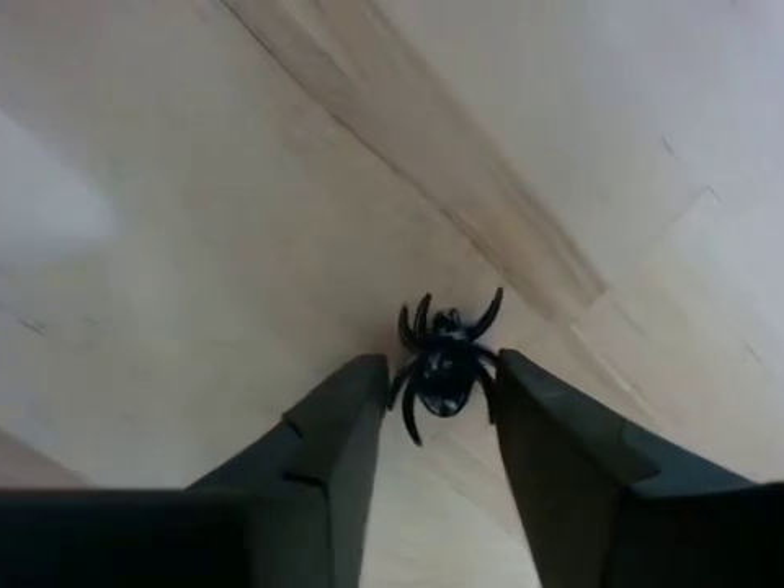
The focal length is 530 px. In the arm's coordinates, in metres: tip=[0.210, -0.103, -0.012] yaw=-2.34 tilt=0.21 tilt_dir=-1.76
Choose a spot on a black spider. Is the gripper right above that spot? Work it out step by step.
Black spider: pixel (443, 368)
Where the gripper would land: (449, 381)
Offset right in the picture ≈ -0.002 m
Offset up in the picture ≈ 0.004 m
Picture right, in the arm's axes = (cos(yaw), sin(yaw)) = (cos(-2.34), sin(-2.34)) = (-0.696, -0.718)
Picture up, in the arm's axes = (-sin(yaw), cos(yaw)) = (0.718, -0.696)
Move = offset right * picture right + offset up * picture up = -0.002 * (-0.696, -0.718) + 0.004 * (0.718, -0.696) = (0.004, -0.001) m
New position = tip + move = (0.210, -0.103) + (0.004, -0.001) = (0.214, -0.104) m
Distance to move = sqrt(0.004^2 + (-0.001)^2) = 0.004 m
Lined up (within 0.02 m)? 0.004 < 0.02, so yes
